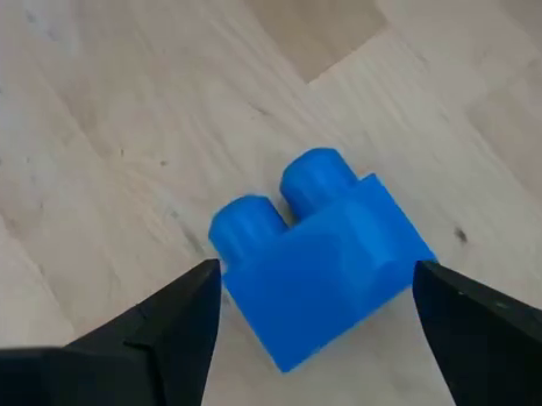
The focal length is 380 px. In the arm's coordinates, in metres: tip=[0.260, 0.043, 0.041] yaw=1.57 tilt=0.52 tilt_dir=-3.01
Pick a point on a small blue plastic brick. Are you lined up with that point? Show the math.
Small blue plastic brick: pixel (318, 271)
Spot straight below the gripper: (320, 275)
Gap right in the picture: about -0.001 m
Gap up in the picture: about 0.001 m
Picture right, in the arm's axes = (cos(yaw), sin(yaw)) = (cos(1.57), sin(1.57)) = (0.001, 1.000)
Picture up, in the arm's axes = (-sin(yaw), cos(yaw)) = (-1.000, 0.001)
Move = gap right * picture right + gap up * picture up = -0.001 * (0.001, 1.000) + 0.001 * (-1.000, 0.001) = (-0.001, -0.001) m
Goal = tip + move = (0.260, 0.043) + (-0.001, -0.001) = (0.259, 0.042) m
Length of the move = sqrt((-0.001)^2 + (-0.001)^2) = 0.001 m
Lined up (within 0.02 m)? 0.001 < 0.02, so yes
